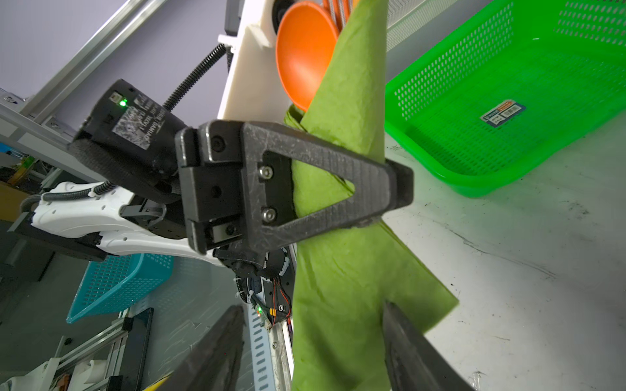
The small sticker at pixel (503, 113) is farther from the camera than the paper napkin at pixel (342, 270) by 0.287 meters.
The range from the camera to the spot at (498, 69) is 0.425 meters.
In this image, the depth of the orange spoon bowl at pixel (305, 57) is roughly 0.098 meters.
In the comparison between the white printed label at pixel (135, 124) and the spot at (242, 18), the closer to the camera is the spot at (242, 18).
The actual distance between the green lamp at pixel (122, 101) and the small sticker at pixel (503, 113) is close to 0.519 meters.
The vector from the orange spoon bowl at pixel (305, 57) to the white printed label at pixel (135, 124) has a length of 0.126 meters.
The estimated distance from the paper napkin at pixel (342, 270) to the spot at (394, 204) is 0.035 meters.
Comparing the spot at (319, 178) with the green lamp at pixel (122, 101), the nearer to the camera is the spot at (319, 178).
